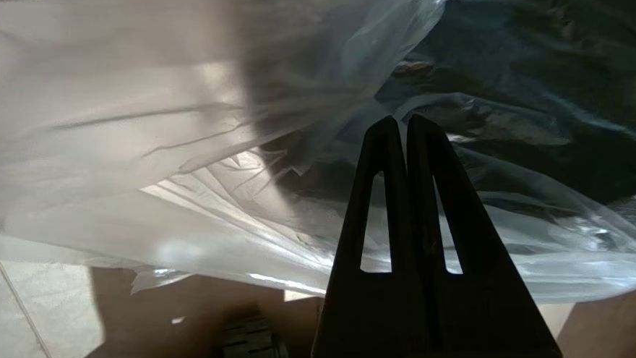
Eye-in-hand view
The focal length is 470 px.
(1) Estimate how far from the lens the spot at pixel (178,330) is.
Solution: 23.0 inches
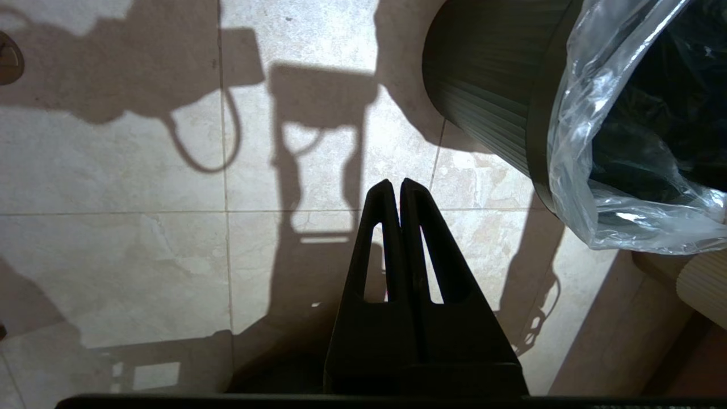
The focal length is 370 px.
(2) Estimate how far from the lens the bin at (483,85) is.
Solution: 13.8 inches
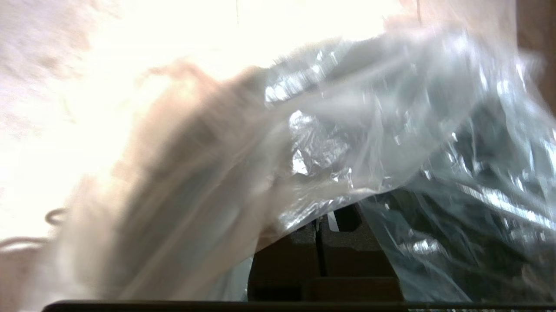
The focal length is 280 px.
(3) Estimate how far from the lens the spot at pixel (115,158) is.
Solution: 14.7 inches
